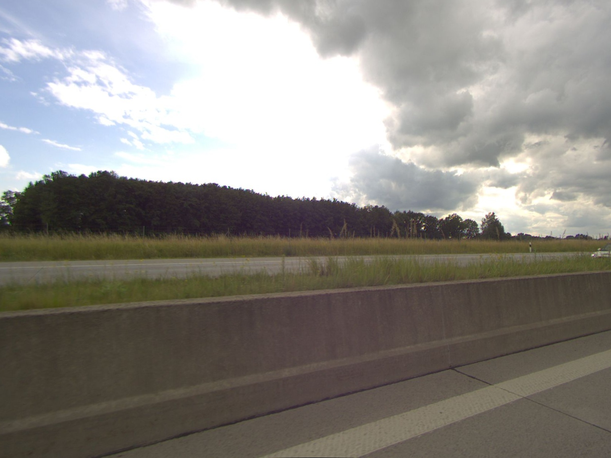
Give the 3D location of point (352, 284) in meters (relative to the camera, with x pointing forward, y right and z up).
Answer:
(4.01, 0.50, -0.57)

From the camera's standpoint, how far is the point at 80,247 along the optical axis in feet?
71.3

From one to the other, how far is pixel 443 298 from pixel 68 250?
22276 millimetres

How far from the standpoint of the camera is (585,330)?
222 inches

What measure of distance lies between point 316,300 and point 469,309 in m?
2.19

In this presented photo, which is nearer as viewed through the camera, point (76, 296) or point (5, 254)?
point (76, 296)

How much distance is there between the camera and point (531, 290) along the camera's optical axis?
5200 millimetres

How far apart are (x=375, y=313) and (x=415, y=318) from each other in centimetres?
56

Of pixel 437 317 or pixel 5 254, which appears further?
pixel 5 254

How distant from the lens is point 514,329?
15.9ft

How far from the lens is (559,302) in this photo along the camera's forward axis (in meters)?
5.59

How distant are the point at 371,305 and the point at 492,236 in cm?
4341

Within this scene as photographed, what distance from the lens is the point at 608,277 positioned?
641 cm

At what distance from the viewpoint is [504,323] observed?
476 centimetres

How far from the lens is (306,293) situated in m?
3.46

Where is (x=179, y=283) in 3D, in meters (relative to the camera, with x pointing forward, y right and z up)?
(4.38, -1.45, -0.60)

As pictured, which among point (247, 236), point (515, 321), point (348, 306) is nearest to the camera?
point (348, 306)

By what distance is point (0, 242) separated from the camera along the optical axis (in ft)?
67.1

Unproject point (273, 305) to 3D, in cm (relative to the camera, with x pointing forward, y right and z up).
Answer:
(328, -28, -64)

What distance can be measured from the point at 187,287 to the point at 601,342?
18.3 ft

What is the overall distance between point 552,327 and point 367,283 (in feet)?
10.4

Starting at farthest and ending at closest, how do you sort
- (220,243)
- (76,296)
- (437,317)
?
(220,243) > (437,317) > (76,296)

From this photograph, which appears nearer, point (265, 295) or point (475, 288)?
point (265, 295)
